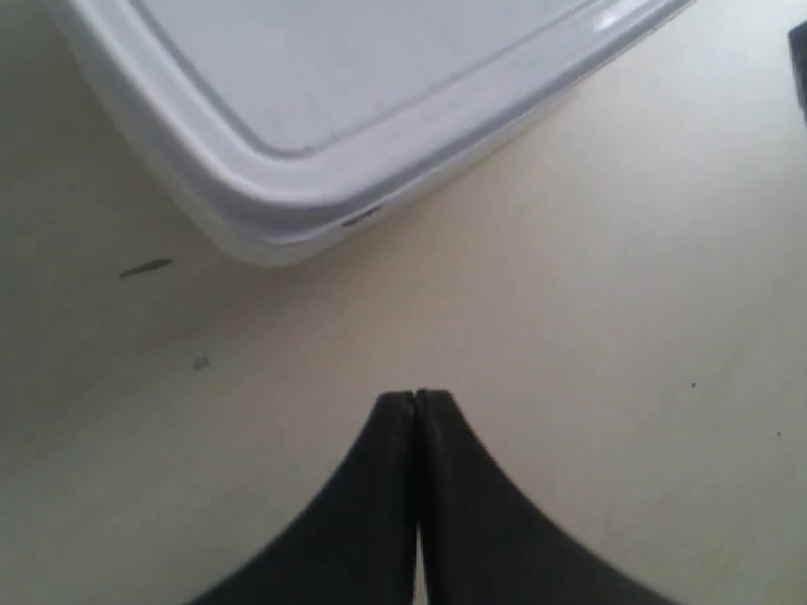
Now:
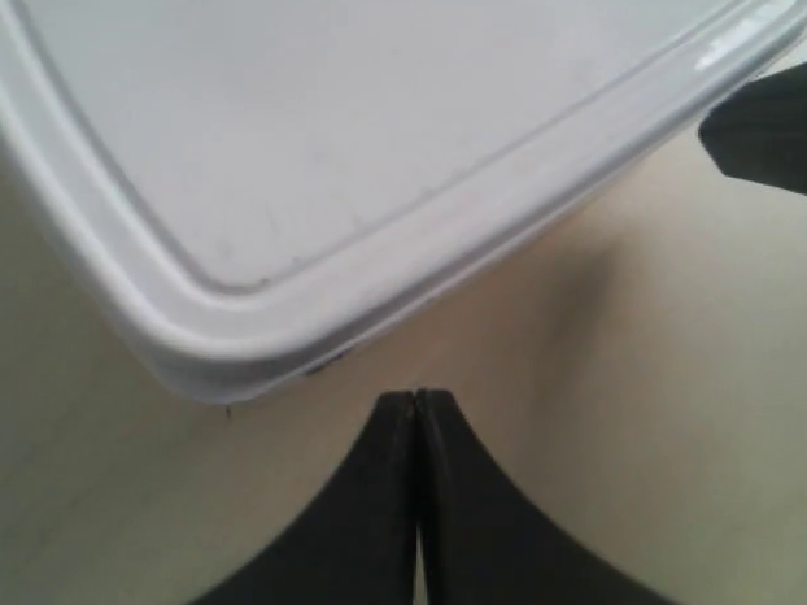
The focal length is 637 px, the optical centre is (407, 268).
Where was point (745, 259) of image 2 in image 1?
out of view
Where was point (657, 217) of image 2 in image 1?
out of view
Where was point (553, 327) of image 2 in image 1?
out of view
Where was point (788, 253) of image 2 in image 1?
out of view
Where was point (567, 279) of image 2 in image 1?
out of view
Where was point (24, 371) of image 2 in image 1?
out of view
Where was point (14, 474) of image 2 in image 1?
out of view
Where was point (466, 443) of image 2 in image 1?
on the gripper
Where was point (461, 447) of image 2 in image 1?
on the gripper
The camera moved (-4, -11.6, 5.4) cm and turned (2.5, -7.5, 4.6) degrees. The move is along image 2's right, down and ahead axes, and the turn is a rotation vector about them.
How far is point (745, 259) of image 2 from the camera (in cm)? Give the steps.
Match in image 1: out of view, so can't triangulate
Estimated depth ≈ 20.4 cm
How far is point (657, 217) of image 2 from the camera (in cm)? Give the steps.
Match in image 1: out of view, so can't triangulate
Estimated depth ≈ 20.5 cm
